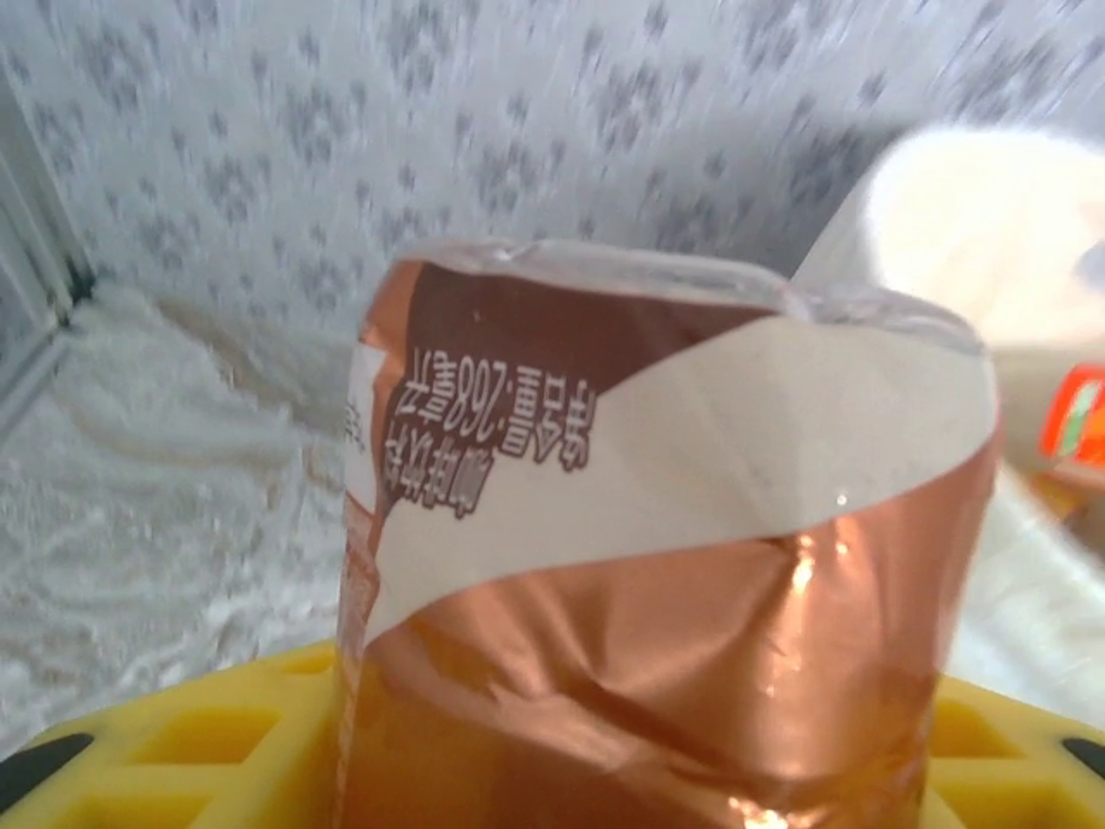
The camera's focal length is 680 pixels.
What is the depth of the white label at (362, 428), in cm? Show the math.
Real size ~ 1.5 cm
Opposite edges: (358, 502), (367, 345)
Size in the image = sqrt((367 - 358)**2 + (502 - 345)**2) = 157 px
Distance from the camera = focal length * real size / size in the image = 680 * 1.5 / 157 = 6.5 cm
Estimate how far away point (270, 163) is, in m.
0.422
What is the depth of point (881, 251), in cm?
20.7
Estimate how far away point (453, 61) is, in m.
0.358
